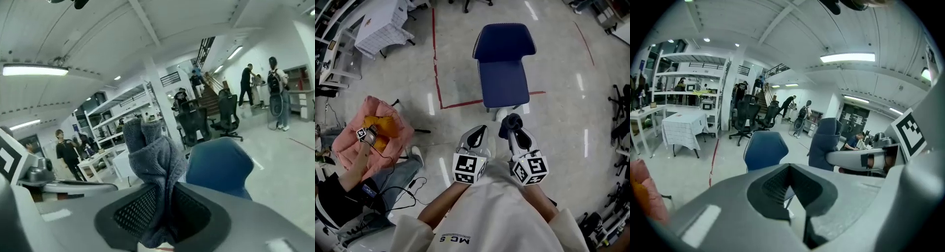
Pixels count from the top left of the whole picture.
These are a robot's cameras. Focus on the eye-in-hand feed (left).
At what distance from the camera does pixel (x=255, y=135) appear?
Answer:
Roughly 1.570 m from the viewpoint.
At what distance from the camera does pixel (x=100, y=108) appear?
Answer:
Roughly 2.516 m from the viewpoint.
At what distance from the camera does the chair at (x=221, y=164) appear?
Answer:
Roughly 0.548 m from the viewpoint.
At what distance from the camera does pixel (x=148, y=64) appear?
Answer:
Roughly 2.519 m from the viewpoint.
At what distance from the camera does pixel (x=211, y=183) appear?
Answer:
Roughly 0.569 m from the viewpoint.
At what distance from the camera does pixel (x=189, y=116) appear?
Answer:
Roughly 1.548 m from the viewpoint.
